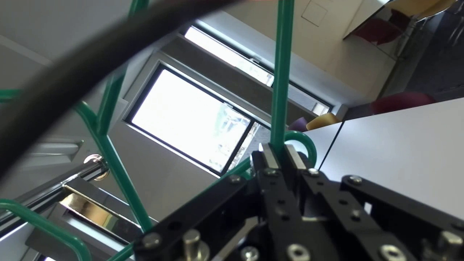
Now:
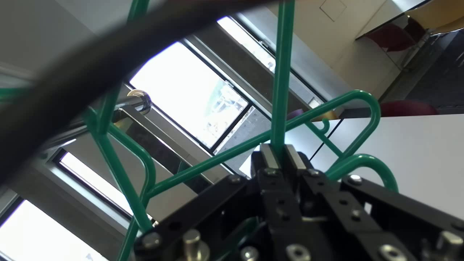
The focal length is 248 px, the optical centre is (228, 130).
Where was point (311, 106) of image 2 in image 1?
[315, 112]
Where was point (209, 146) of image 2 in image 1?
[222, 167]
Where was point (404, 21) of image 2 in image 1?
[387, 13]
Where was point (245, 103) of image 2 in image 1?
[248, 119]
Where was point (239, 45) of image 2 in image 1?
[231, 67]
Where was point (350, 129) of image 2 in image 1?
[354, 129]
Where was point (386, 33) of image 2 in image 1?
[371, 28]
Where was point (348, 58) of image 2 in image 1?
[339, 58]
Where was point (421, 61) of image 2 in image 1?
[414, 47]
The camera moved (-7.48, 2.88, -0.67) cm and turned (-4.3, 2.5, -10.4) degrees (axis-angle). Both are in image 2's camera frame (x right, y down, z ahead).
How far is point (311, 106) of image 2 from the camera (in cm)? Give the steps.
Same point in image 1: (315, 112)
Lens distortion: small
Without the rotation = (315, 112) rotated by (4.3, -2.5, 10.4) degrees = (307, 109)
Disparity in x = 307 - 311 = -4 px, too small to triangulate
Estimated depth ≈ 372.7 cm
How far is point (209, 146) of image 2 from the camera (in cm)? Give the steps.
Same point in image 1: (222, 167)
Lens distortion: small
Without the rotation = (222, 167) rotated by (4.3, -2.5, 10.4) degrees = (206, 146)
Disparity in x = 206 - 209 = -3 px, too small to triangulate
Estimated depth ≈ 349.0 cm
